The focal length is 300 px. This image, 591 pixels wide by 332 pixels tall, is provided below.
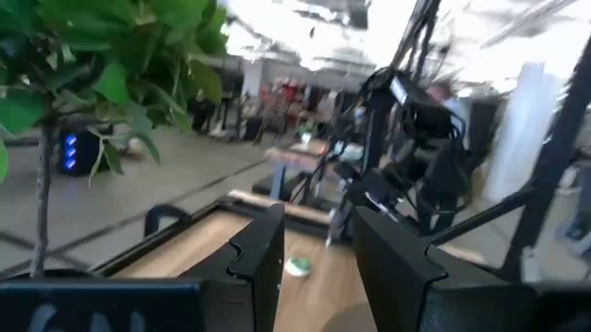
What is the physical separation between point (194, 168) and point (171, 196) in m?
1.250

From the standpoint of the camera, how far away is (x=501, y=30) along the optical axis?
3.981 m

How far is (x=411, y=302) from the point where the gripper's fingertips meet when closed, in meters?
0.047

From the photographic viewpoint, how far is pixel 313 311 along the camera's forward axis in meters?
0.488

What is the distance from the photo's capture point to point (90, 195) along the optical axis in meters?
3.105

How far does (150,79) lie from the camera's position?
0.207 m

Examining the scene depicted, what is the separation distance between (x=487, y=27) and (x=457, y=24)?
377 mm

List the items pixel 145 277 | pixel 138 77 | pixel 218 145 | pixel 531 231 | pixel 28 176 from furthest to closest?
pixel 218 145
pixel 28 176
pixel 531 231
pixel 145 277
pixel 138 77

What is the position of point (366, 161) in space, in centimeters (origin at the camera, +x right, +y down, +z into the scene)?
(16.6, -1.7, 72.5)

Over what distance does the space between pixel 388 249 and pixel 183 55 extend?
0.210m

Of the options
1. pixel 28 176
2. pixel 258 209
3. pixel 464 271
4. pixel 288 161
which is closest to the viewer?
pixel 464 271

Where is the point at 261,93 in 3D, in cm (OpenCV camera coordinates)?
(-63.2, -132.3, 526.1)

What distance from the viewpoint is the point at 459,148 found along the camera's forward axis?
1.517ft

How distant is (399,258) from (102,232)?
295.6 cm

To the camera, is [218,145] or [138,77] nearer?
[138,77]

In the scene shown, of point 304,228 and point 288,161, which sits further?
point 288,161

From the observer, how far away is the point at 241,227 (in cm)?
74.8

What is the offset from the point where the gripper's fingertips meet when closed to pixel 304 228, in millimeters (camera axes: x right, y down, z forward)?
(7, 137, 674)

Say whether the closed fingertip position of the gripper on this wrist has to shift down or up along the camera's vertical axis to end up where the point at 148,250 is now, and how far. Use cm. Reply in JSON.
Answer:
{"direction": "down", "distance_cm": 13.6}

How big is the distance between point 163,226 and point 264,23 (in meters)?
4.977

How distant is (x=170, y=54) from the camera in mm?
211

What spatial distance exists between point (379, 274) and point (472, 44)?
5107 mm

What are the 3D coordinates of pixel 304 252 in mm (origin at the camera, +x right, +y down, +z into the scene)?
(15, 191, 683)

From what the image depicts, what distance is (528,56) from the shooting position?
151.12 inches

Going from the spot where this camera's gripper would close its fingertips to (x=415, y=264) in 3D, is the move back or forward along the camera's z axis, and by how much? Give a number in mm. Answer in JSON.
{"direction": "back", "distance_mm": 44}

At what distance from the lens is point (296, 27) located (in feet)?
16.044

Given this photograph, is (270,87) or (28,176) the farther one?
(270,87)
